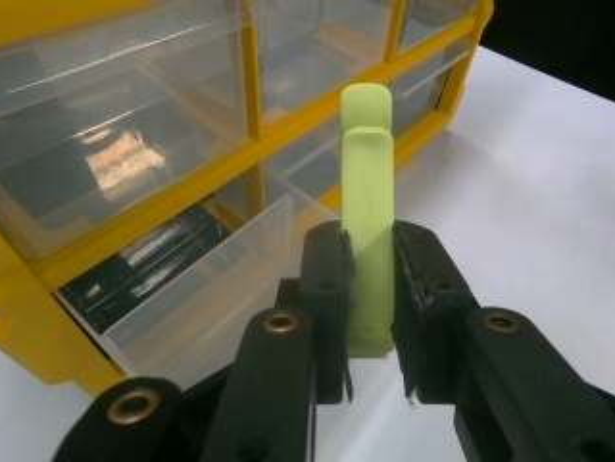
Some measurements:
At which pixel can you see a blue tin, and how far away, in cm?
I don't see the blue tin anywhere in the frame.
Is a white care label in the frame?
no
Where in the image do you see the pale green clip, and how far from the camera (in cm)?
(371, 220), 9.0 cm
